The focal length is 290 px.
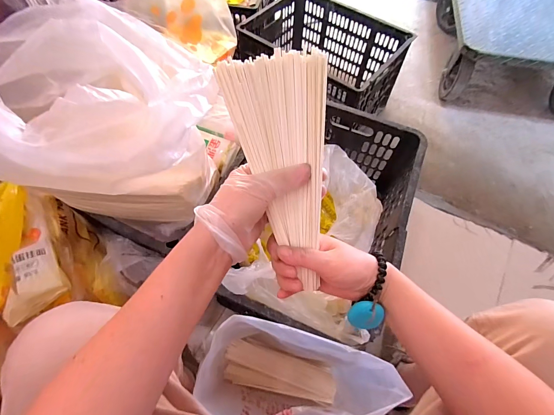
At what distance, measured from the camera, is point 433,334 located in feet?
0.929

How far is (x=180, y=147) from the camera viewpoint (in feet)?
1.169

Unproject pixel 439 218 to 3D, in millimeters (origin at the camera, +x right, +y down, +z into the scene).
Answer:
(478, 33, 857)

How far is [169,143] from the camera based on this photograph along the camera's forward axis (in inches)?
13.58

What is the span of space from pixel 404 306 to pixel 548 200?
104.1cm

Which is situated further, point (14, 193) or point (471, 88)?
point (471, 88)

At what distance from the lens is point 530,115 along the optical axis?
3.938 ft

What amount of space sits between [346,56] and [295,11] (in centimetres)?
26.4

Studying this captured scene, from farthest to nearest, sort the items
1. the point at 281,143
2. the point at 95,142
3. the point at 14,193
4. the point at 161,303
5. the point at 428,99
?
the point at 428,99
the point at 14,193
the point at 95,142
the point at 281,143
the point at 161,303

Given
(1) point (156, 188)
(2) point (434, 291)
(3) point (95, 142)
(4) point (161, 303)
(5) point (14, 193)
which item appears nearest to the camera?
(4) point (161, 303)

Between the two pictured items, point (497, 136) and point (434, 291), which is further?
point (497, 136)

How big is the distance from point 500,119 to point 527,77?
36.6 centimetres

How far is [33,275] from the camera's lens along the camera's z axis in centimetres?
50.1

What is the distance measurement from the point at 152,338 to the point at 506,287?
0.917 m

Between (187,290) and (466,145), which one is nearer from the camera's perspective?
(187,290)

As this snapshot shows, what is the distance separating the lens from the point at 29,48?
36.7cm

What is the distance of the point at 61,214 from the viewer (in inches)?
24.02

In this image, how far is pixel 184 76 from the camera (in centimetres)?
36.5

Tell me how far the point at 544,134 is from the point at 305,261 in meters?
1.328

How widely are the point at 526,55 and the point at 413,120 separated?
0.369 m

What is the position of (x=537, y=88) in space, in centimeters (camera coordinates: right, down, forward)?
(113.5, -52.0, 126.4)

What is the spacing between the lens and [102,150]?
0.330 m

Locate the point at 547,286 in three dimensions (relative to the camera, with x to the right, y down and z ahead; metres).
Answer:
(0.732, 0.215, 0.786)
